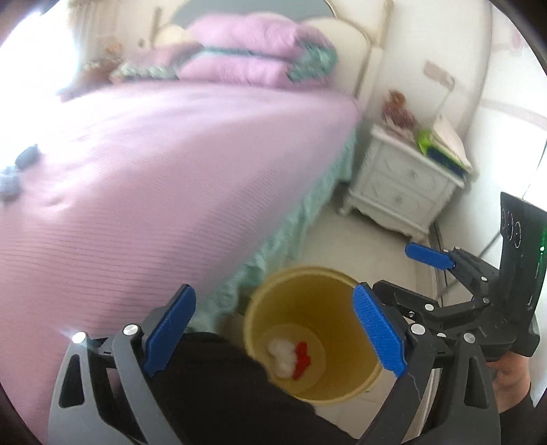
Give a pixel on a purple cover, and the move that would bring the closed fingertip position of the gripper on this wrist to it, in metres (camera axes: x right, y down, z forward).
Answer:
(171,170), offset (-0.100, -0.091, 0.050)

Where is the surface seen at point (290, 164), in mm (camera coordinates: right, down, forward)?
(23, -97, 306)

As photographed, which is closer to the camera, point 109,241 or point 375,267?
point 109,241

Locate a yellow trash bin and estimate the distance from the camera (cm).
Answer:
(342, 294), 44.8 cm

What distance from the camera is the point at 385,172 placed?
0.82 metres

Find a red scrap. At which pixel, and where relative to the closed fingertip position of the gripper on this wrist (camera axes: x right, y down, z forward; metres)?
(302, 356), offset (0.076, 0.317, 0.373)

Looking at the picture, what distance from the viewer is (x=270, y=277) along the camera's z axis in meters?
0.39

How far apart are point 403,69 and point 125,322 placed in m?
1.28

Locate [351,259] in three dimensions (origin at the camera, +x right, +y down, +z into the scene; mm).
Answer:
(324, 131, 839)

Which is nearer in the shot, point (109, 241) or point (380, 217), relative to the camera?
point (109, 241)

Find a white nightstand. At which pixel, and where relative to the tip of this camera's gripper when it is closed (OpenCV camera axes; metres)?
(399,184), offset (0.559, -0.233, 0.678)

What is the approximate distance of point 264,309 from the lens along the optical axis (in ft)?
1.38

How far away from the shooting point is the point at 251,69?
60.4 centimetres

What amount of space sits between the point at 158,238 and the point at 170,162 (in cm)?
9.0

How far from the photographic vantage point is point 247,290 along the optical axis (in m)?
0.37

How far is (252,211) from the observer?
0.772 ft

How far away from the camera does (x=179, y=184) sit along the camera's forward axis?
6.91 inches

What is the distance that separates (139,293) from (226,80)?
85.0 centimetres

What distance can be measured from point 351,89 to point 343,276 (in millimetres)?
974

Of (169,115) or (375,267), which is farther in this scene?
(375,267)

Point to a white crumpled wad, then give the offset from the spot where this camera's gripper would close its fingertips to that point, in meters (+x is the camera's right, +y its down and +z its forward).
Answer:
[281, 356], offset (0.017, 0.308, 0.363)

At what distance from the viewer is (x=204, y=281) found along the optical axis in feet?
0.58
